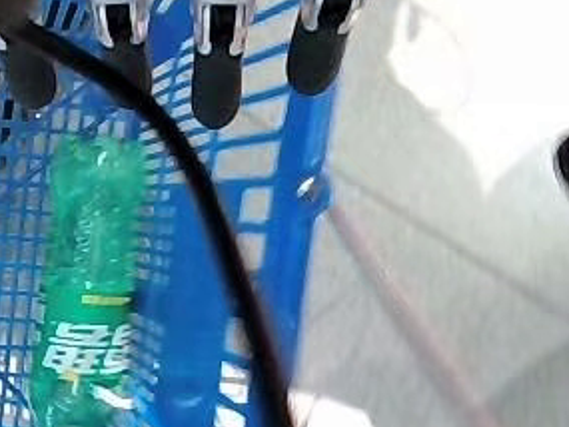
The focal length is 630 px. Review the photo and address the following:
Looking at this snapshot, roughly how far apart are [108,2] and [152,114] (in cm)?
3.9

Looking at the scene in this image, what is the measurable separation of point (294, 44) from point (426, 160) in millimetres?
395

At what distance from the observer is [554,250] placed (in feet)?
1.908

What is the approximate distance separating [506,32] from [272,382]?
19.43 inches

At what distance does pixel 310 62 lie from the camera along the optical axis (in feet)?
0.619

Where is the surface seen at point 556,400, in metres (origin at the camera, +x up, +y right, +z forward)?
(-0.153, 0.213, 0.577)

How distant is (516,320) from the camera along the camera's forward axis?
1.883 ft

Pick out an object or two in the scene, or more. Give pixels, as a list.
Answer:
- green bottle (80, 320)

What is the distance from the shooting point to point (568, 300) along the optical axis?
1.910 feet

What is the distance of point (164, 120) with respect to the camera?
192 millimetres

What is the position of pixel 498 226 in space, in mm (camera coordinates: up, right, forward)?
(-12, 167, 575)

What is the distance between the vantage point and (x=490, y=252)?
1.878ft

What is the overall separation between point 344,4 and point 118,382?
0.277 metres

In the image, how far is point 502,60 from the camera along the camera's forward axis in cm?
57.8

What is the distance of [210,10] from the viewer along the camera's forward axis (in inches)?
6.62
